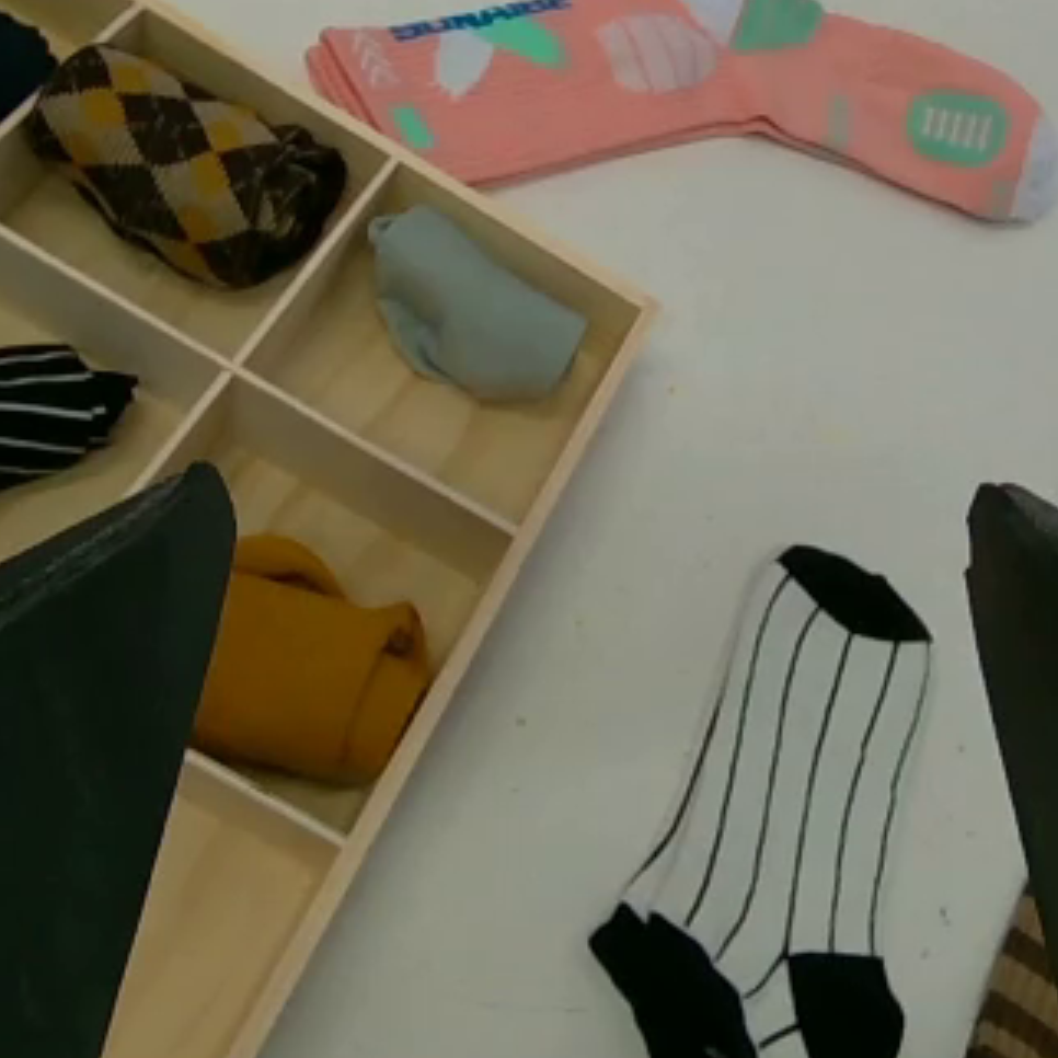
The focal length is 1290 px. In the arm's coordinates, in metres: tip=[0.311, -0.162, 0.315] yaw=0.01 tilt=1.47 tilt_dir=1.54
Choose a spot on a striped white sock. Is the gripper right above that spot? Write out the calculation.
Striped white sock: pixel (734, 944)
Going straight down, the gripper lands at: (261, 913)
Error right in the picture ≈ 0.156 m
Error up in the picture ≈ 0.002 m
Picture right, in the arm's axes = (cos(yaw), sin(yaw)) = (cos(0.01), sin(0.01)) = (1.000, 0.010)
Picture up, in the arm's axes = (-sin(yaw), cos(yaw)) = (-0.010, 1.000)
Move = error right × picture right + error up × picture up = 0.156 × (1.000, 0.010) + 0.002 × (-0.010, 1.000) = (0.156, 0.004) m
Target = tip + move = (0.311, -0.162) + (0.156, 0.004) = (0.467, -0.158) m
Length of the move = √(0.156² + 0.004²) = 0.156 m
Lined up (within 0.02 m)? 0.156 ≥ 0.02, so no
